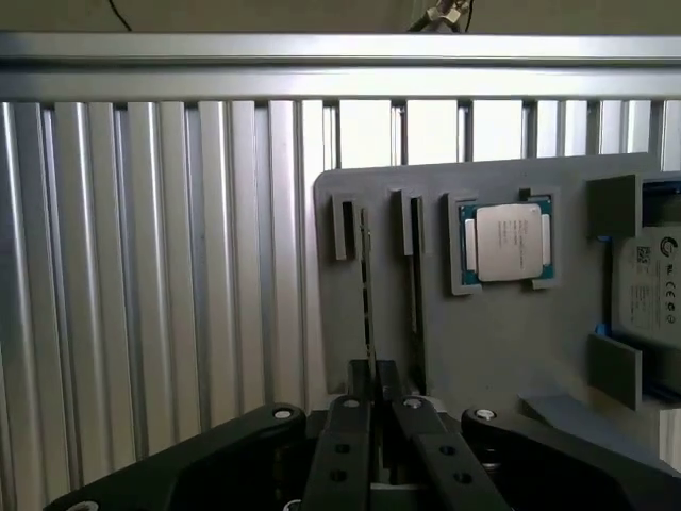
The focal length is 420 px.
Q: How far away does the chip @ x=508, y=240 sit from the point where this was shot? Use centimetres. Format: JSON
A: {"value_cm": 23.4}
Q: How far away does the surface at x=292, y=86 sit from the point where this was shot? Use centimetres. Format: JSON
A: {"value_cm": 24.1}
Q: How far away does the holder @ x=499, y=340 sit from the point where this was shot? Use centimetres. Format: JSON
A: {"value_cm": 25.4}
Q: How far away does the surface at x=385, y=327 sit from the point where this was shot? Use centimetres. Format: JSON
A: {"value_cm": 24.8}
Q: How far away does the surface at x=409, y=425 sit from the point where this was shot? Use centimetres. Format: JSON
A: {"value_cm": 10.1}
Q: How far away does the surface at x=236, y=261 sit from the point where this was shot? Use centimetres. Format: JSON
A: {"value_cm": 24.7}
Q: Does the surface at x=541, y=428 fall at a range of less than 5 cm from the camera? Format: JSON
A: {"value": false}
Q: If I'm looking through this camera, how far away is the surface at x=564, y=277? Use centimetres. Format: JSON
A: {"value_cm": 25.3}
